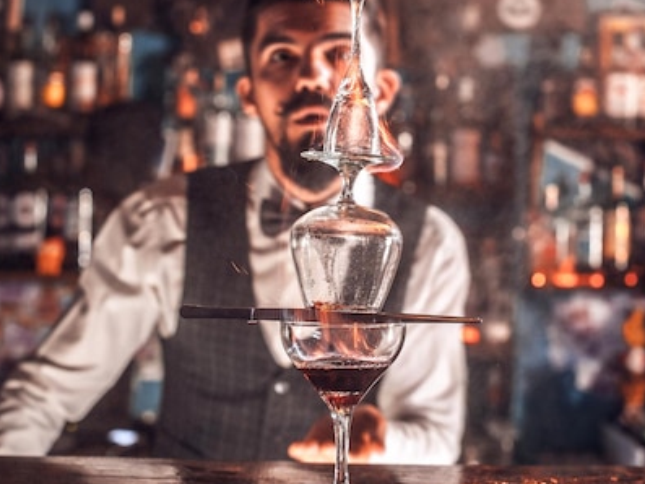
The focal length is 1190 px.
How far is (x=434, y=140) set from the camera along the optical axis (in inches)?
153

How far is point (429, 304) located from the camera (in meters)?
3.25

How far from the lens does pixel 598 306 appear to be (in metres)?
4.23

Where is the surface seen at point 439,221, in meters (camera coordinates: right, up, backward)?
(0.33, 0.06, -3.38)

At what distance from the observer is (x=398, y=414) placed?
3.19m

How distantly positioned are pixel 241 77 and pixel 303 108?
406mm

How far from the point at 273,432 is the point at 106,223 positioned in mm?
791

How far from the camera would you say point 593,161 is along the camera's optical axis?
13.7 ft

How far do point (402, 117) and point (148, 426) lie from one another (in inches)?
49.6

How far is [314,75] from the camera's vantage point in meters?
3.21

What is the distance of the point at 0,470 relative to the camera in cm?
165

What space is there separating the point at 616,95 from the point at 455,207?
2.28ft

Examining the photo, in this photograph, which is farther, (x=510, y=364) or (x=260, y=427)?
(x=510, y=364)

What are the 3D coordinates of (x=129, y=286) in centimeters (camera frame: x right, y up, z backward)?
(-54, -12, -334)

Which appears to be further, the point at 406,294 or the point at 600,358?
the point at 600,358

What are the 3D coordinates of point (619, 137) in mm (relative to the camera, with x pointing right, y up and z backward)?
(1006, 355, -4003)

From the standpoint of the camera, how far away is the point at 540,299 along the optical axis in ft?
13.8

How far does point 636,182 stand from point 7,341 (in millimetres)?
2221

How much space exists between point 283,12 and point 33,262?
125 centimetres

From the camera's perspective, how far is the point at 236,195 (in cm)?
330
